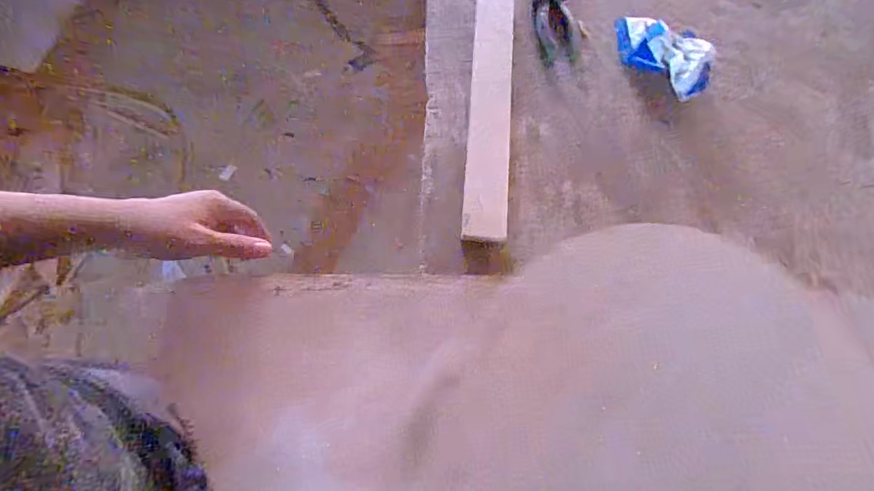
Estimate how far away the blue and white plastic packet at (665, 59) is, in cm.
63.1
